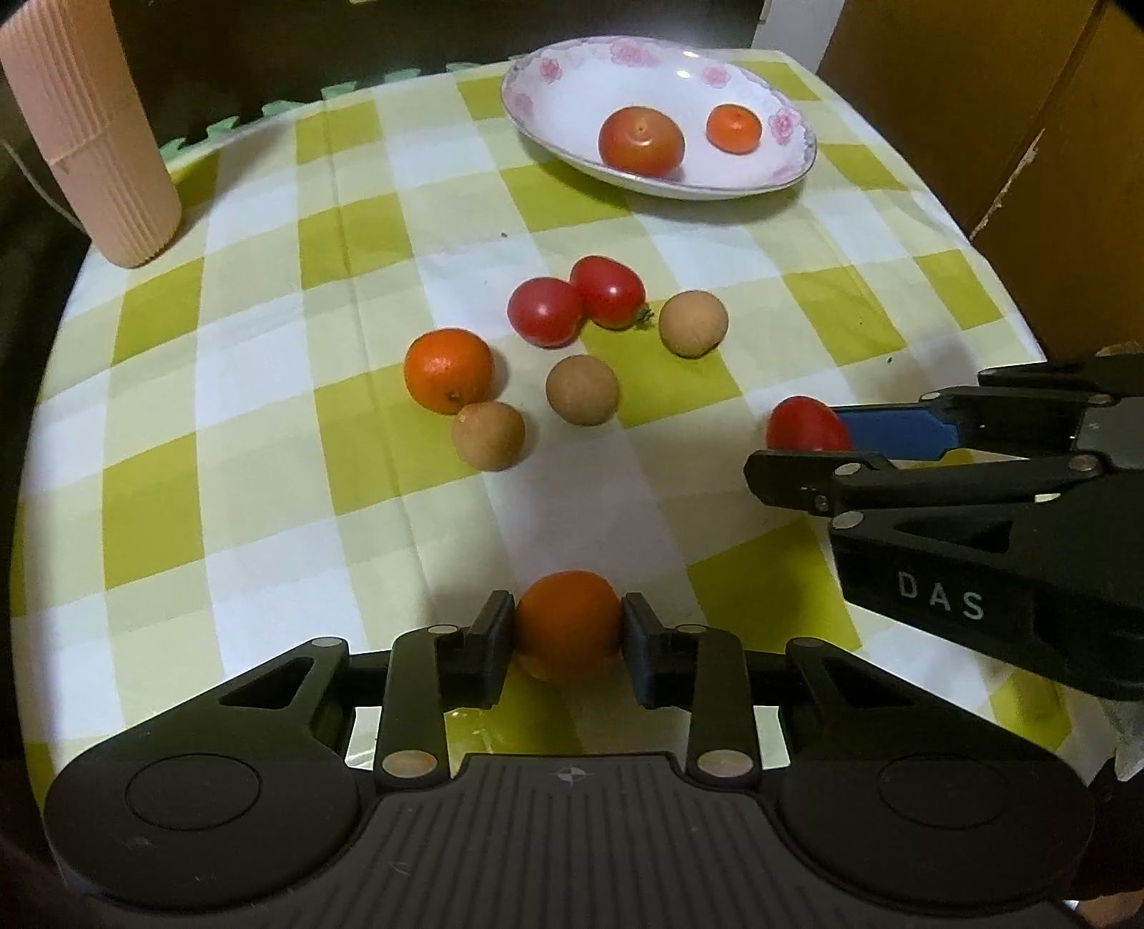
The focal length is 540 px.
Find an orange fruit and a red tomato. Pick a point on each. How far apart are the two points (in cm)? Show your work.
Orange fruit: pixel (450, 366), depth ≈ 17.6 cm
Red tomato: pixel (545, 311), depth ≈ 19.7 cm
Offset in the image plane ≈ 4.1 cm
Depth offset = 19.7 - 17.6 = 2.1 cm
Total distance = √(offset in the image plane² + depth offset²) = √(4.1² + 2.1²) = 4.6 cm
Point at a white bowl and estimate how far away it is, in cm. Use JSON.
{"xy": [562, 91], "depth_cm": 26.6}
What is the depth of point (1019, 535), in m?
0.07
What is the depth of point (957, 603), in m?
0.08
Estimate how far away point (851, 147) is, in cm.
29.4
